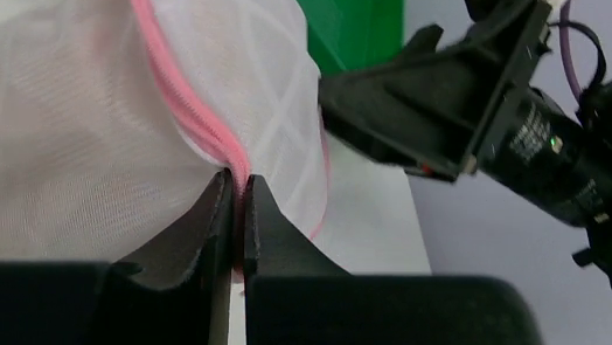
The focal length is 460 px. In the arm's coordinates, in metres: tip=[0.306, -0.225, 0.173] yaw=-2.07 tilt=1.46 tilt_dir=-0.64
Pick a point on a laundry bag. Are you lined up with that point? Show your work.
Laundry bag: pixel (72, 128)
Going straight down, the gripper lands at: (1, 252)
Error right in the image ≈ -0.033 m (measured in the arm's xy plane; from this camera angle, the point appears right of the landing spot)
Error up in the image ≈ 0.023 m
Image right, in the arm's axes = (cos(yaw), sin(yaw)) = (cos(-2.07), sin(-2.07)) = (-0.479, -0.878)
Image up, in the arm's axes = (-sin(yaw), cos(yaw)) = (0.878, -0.479)
Move = error right * image right + error up * image up = -0.033 * (-0.479, -0.878) + 0.023 * (0.878, -0.479) = (0.036, 0.018) m
Goal = tip + move = (0.306, -0.225) + (0.036, 0.018) = (0.342, -0.207) m
Length of the move = sqrt(0.036^2 + 0.018^2) = 0.040 m
Lined up (within 0.02 m)? 0.040 >= 0.02, so no
